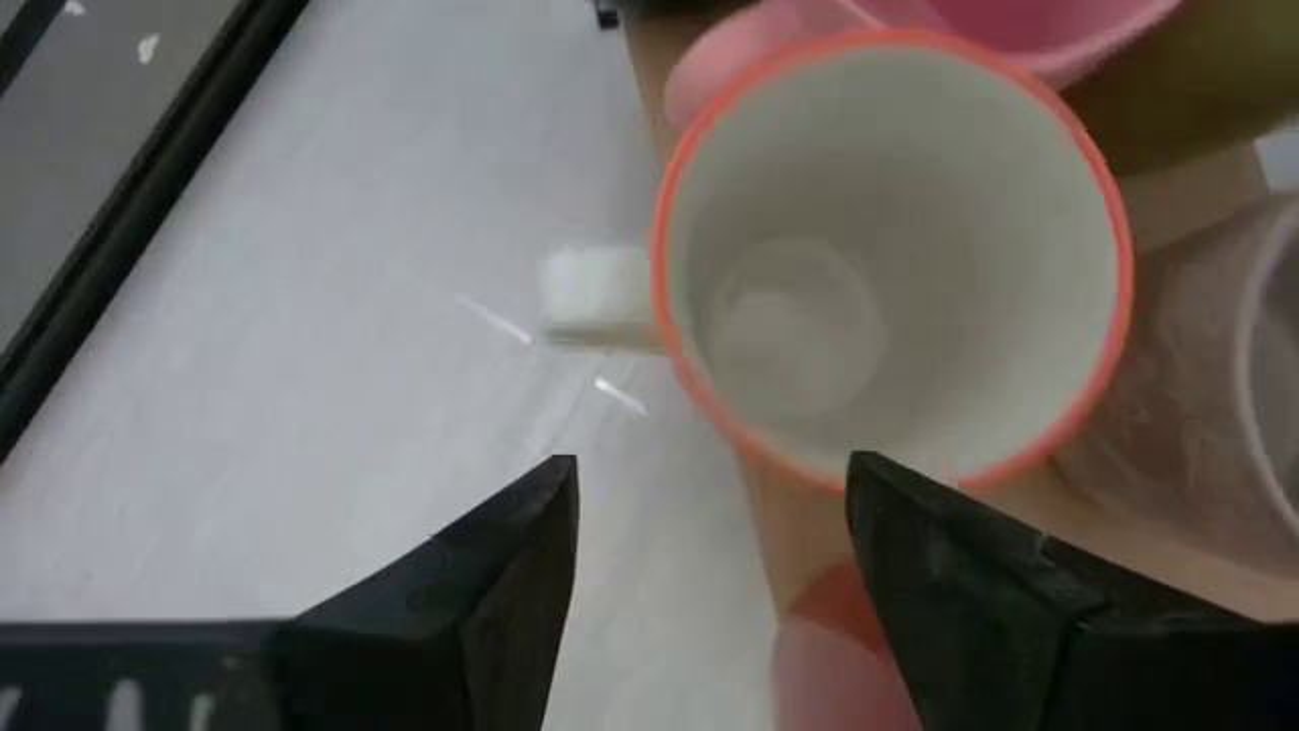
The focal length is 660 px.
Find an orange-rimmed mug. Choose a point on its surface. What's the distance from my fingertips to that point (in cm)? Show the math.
Where the fingertips would meet: at (715, 486), depth ≈ 11.0 cm
Orange-rimmed mug: at (867, 191), depth ≈ 14.8 cm
Ahead = object depth - fingertip depth = 14.8 - 11.0 = 3.8 cm
Right of the fingertips ≈ 3.8 cm
Down from the fingertips ≈ -6.0 cm
Straight-line distance = √(ahead² + right² + down²) = √(3.8² + 3.8² + (-6.0)²) = 8.1 cm
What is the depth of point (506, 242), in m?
0.378
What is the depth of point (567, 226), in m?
0.378
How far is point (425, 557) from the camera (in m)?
0.069
